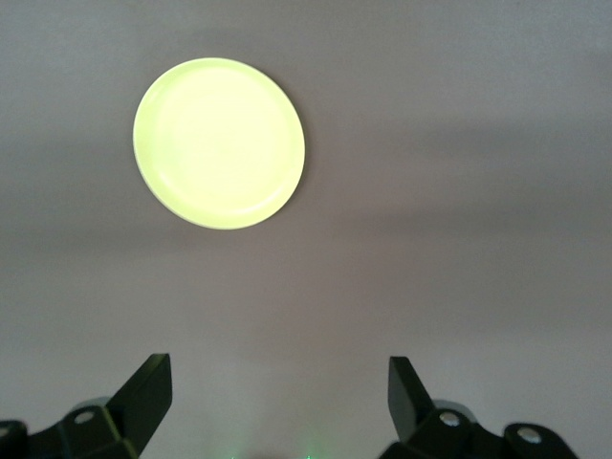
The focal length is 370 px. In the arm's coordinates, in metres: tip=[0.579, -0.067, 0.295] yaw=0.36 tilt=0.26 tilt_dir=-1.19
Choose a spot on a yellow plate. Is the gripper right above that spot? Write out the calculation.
Yellow plate: pixel (218, 143)
Where the gripper would land: (294, 191)
Error right in the picture ~ -0.084 m
Error up in the picture ~ 0.055 m
Picture right, in the arm's axes = (cos(yaw), sin(yaw)) = (cos(0.36), sin(0.36)) = (0.936, 0.352)
Picture up, in the arm's axes = (-sin(yaw), cos(yaw)) = (-0.352, 0.936)
Move = error right * picture right + error up * picture up = -0.084 * (0.936, 0.352) + 0.055 * (-0.352, 0.936) = (-0.098, 0.022) m
Target = tip + move = (0.579, -0.067) + (-0.098, 0.022) = (0.481, -0.045) m
Distance to move = sqrt((-0.098)**2 + 0.022**2) = 0.100 m
Lined up (within 0.02 m)? 0.100 >= 0.02, so no
